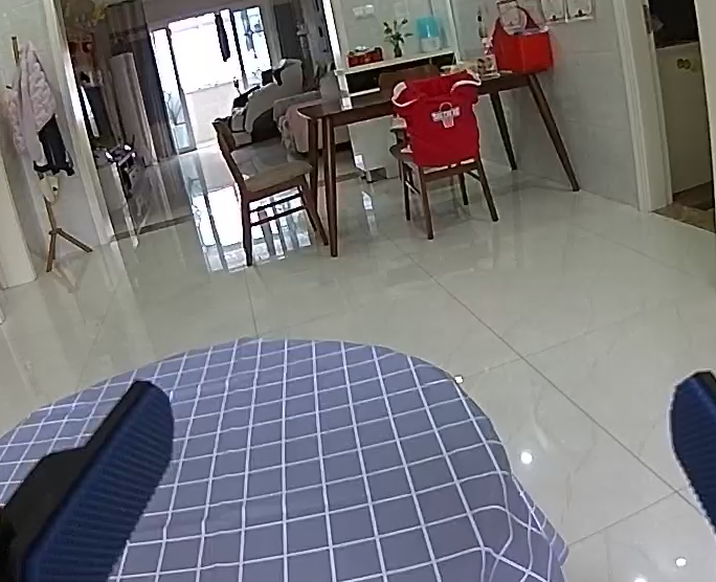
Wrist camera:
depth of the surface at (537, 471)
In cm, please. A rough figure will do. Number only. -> 140
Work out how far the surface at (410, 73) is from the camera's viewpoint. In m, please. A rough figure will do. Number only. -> 4.13
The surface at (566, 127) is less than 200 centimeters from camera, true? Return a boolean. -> False
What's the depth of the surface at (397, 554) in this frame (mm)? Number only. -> 364
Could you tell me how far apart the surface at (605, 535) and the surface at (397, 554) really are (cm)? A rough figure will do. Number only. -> 98
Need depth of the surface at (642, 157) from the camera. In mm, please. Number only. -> 2652
